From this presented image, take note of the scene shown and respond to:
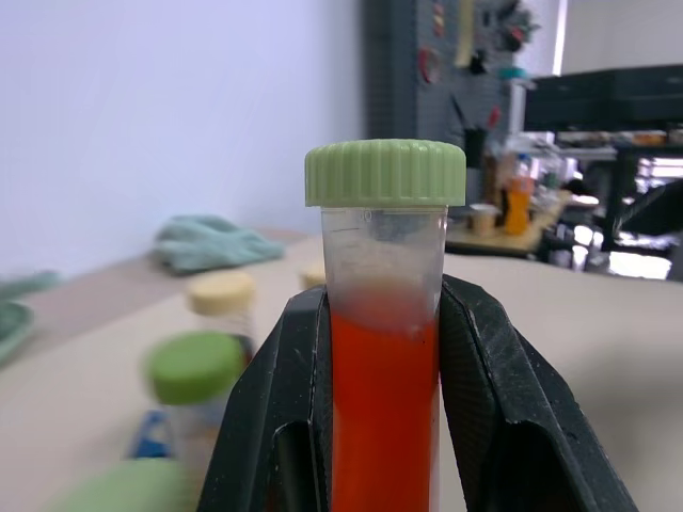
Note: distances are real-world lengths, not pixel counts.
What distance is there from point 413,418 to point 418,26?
1031mm

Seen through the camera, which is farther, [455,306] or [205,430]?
[205,430]

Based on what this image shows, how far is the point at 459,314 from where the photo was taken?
76 mm

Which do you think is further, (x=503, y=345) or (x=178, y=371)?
(x=178, y=371)

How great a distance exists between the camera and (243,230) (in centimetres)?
64.5

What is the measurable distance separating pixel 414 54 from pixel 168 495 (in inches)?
40.56

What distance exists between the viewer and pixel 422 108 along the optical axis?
1.036 m

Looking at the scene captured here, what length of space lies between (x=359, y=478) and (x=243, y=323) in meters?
0.142

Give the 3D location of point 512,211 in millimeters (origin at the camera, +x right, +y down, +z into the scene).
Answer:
(489, -132, 1190)

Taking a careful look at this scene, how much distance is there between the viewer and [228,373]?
0.155 m

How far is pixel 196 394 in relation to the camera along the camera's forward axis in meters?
0.144

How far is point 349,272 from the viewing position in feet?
0.259

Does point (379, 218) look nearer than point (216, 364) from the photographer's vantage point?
Yes

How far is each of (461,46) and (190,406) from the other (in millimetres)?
1243

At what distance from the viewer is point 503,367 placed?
6.3cm

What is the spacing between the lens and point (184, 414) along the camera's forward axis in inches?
5.73

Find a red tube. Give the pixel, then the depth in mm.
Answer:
(384, 351), 80 mm

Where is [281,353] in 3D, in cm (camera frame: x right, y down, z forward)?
(-1.0, 1.6, 6.9)
